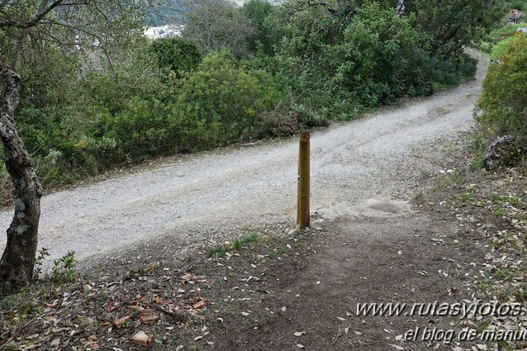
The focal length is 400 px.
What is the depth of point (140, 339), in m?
3.178
